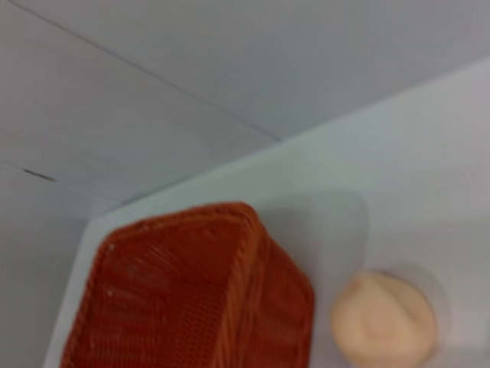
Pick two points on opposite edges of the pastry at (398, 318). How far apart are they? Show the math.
Actual size ~ 6.0 cm
Endpoints: (330, 318), (436, 318)
Apparent size = 436 - 330 = 106 px
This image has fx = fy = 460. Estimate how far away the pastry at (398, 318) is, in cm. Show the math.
Distance from the camera = focal length * actual size / apparent size = 460 * 6.0 / 106 = 26.0 cm
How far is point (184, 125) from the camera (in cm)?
47.7
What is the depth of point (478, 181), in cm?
28.6
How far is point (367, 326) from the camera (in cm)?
26.4
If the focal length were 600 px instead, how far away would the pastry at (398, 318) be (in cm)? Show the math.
Distance from the camera = focal length * actual size / apparent size = 600 * 6.0 / 106 = 34.0 cm
